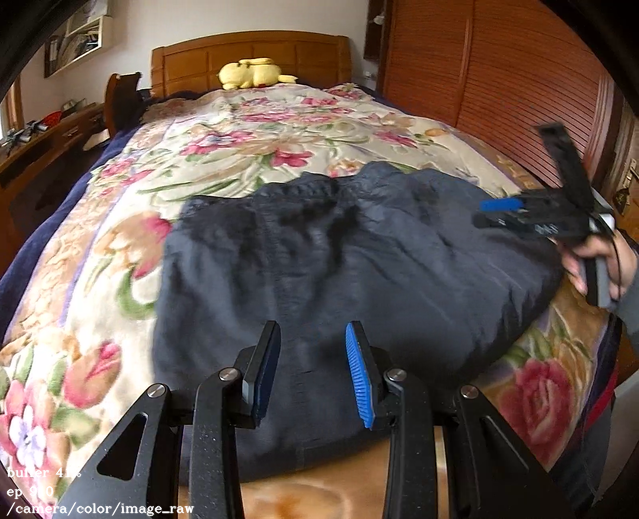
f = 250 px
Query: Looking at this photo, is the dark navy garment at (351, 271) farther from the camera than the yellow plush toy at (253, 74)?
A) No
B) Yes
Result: A)
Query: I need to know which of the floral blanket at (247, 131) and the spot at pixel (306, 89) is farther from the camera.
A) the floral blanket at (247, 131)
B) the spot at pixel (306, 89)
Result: B)
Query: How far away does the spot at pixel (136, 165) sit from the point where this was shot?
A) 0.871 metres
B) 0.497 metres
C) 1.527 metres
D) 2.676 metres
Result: B)
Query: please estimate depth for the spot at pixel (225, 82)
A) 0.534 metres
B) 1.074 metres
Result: B)
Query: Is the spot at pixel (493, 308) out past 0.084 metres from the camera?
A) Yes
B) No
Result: A)
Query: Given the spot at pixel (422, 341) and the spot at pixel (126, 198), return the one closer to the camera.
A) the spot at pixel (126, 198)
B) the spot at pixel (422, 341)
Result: B)
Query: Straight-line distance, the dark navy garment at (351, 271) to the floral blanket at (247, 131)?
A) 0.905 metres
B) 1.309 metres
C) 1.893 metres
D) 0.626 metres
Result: D)
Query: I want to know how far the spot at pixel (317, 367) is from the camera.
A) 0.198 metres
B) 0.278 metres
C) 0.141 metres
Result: C)
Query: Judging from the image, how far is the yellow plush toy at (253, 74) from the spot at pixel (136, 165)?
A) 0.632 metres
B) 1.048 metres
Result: B)
